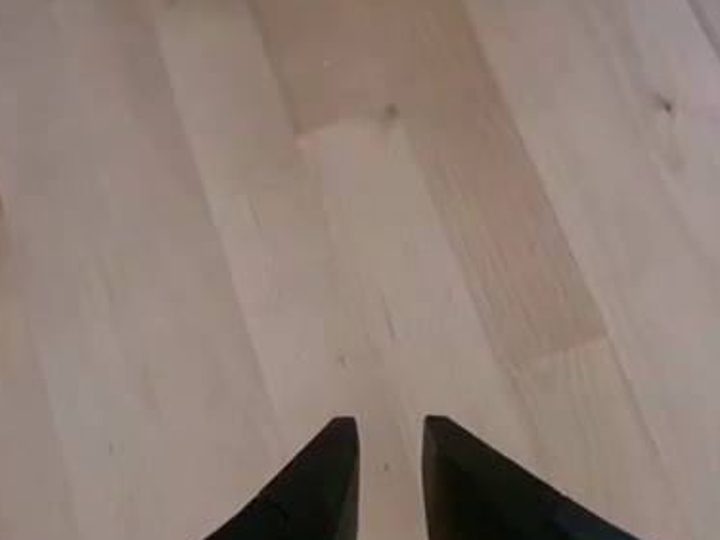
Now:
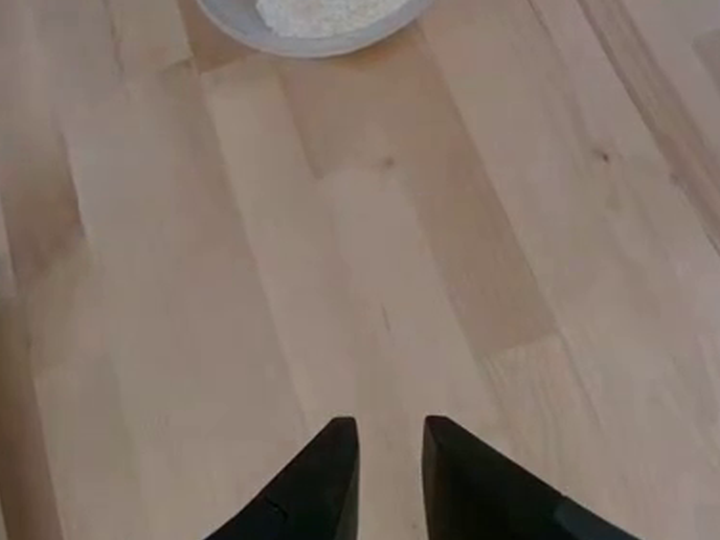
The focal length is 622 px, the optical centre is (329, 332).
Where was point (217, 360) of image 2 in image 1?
[174, 370]
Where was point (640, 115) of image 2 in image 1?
[713, 50]
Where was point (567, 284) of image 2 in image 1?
[618, 272]
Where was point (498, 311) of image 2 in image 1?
[531, 306]
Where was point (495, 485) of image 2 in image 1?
on the gripper
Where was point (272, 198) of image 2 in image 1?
[241, 157]
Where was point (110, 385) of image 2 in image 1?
[39, 402]
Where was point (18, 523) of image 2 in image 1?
out of view
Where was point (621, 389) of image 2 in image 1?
[685, 408]
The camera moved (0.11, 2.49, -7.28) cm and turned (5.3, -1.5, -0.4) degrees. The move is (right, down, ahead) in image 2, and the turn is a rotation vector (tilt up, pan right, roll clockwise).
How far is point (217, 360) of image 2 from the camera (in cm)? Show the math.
In image 1: (174, 370)
Lens distortion: small
Corrected for the turn = (174, 370) rotated by (-5.3, 1.5, 0.4) degrees = (189, 427)
Disparity in y = 427 - 360 = 67 px
Pixels from centre = 427 - 332 = 95 px
Depth = (focal length × move down - pixels from centre × move ahead) / disparity = (622 × 2.49 - 95 × (-7.28)) / 67 = (1548.78 - (-691.6)) / 67 = 2240.38 / 67 = 33.4 cm
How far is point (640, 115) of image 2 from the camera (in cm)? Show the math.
In image 1: (713, 50)
Lens distortion: small
Corrected for the turn = (713, 50) rotated by (-5.3, 1.5, 0.4) degrees = (723, 115)
Disparity in x = 723 - 640 = 83 px
Pixels from centre = 723 - 329 = 394 px
Depth = (focal length × move right - pixels from centre × move ahead) / disparity = (622 × 0.11 - 394 × (-7.28)) / 83 = (68.42 - (-2868.32)) / 83 = 2936.74 / 83 = 35.4 cm
